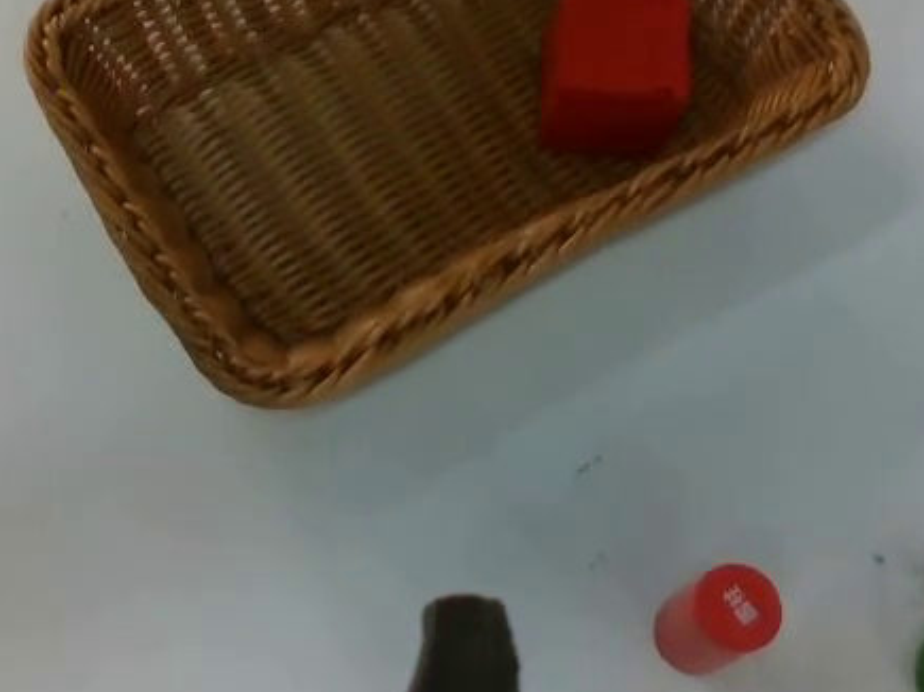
In the real world, how wide is the red cylinder @ 723,616?
Answer: 28 mm
Camera-to-basket @ 289,98 range?
Answer: 546 mm
If you measured from the camera, would the red cylinder @ 723,616 or the red block @ 619,43 be closer?
Answer: the red cylinder
